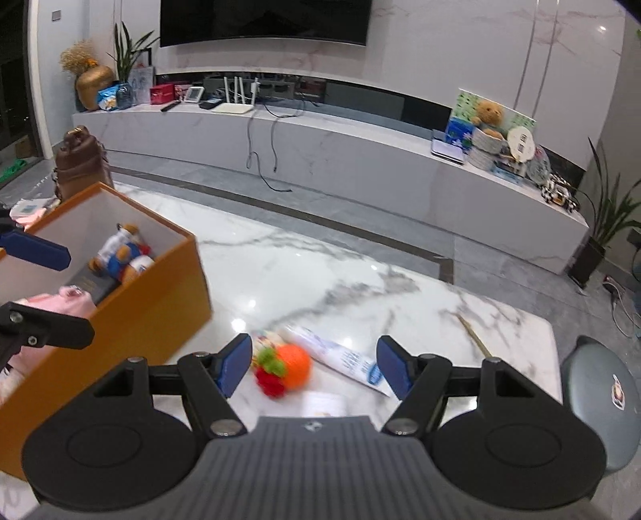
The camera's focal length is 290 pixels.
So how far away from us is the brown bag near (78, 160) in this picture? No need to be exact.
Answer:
around 0.36 metres
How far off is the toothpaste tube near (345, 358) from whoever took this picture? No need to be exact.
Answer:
around 0.29 metres
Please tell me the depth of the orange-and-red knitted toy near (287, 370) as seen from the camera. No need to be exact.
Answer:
around 0.25 metres
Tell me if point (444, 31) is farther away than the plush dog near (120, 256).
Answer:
yes
